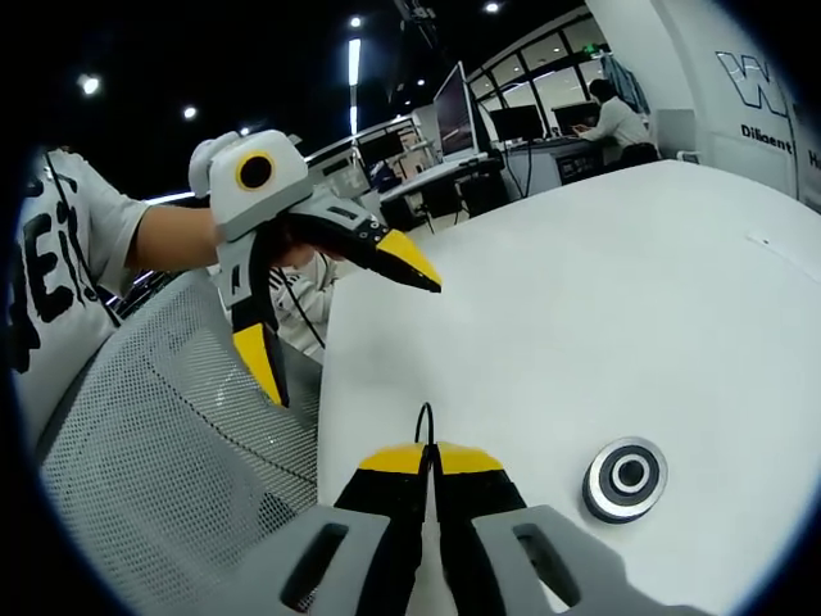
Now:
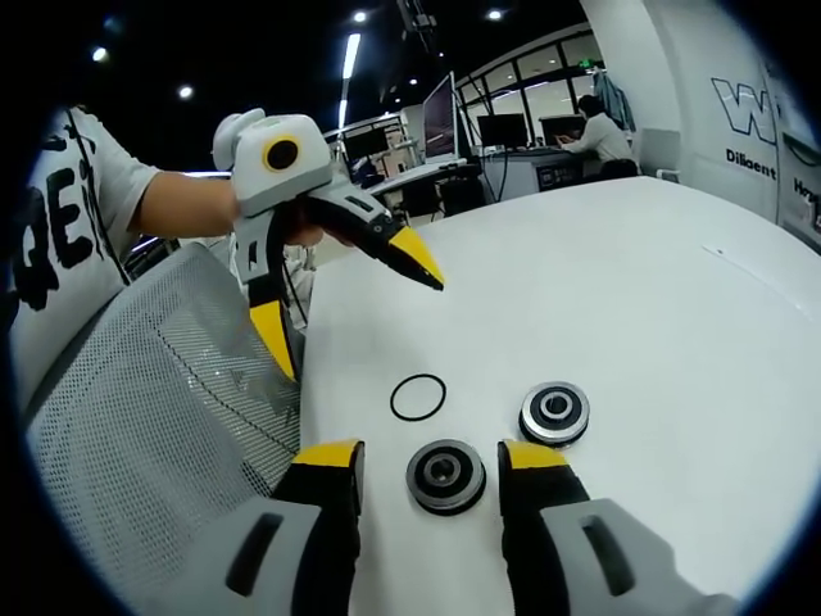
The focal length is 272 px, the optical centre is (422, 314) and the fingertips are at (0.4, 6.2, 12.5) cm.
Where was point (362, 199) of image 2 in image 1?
[345, 208]
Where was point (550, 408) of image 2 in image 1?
[624, 478]
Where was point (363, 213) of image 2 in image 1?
[347, 222]
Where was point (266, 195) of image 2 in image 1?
[245, 217]
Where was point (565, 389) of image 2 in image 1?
[635, 447]
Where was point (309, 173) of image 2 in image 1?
[287, 189]
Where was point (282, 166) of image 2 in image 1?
[258, 184]
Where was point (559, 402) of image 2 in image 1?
[635, 468]
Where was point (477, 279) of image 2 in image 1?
[499, 281]
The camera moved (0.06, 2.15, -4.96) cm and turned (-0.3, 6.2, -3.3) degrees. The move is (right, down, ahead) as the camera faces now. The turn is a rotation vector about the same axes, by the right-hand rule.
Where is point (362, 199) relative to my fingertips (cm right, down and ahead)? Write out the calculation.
In image 1: (345, 208)
Lens distortion: too large to triangulate
Depth ~ 18.8 cm
Right of the camera ~ -4.5 cm
Down from the camera ~ -8.7 cm
Offset = (right, down, depth) - fingertips = (-4.5, -8.7, 18.8) - (0.4, 6.2, 12.5) = (-4.9, -14.9, 6.3) cm
Between the fingers? no
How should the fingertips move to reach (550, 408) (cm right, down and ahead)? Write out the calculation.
In image 1: (624, 478)
Lens distortion: too large to triangulate
Depth ~ 13.6 cm
Right of the camera ~ 7.3 cm
Down from the camera ~ 5.3 cm
Offset = (right, down, depth) - fingertips = (7.3, 5.3, 13.6) - (0.4, 6.2, 12.5) = (6.9, -0.9, 1.1) cm
Between the fingers? no
